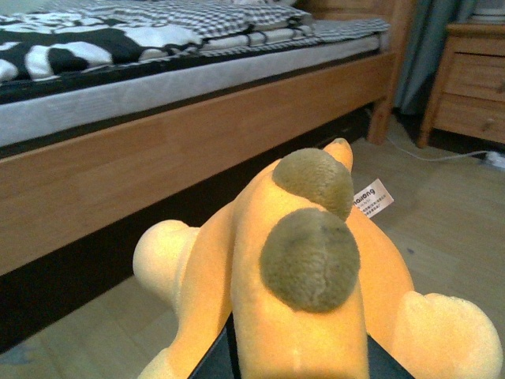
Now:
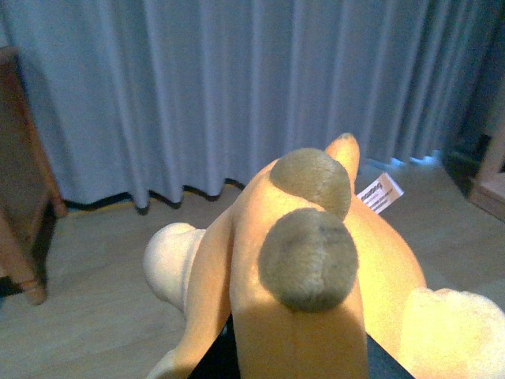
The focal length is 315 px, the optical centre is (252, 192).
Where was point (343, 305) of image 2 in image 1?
on the gripper
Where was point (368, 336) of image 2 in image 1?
on the gripper
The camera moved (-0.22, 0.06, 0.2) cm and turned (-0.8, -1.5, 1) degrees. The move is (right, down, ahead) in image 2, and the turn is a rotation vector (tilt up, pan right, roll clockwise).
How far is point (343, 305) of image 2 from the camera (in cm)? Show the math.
In image 1: it moves with the camera, so can't triangulate
Estimated depth ~ 6.3 cm
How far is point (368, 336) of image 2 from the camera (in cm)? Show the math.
In image 1: it moves with the camera, so can't triangulate
Estimated depth ~ 7.3 cm
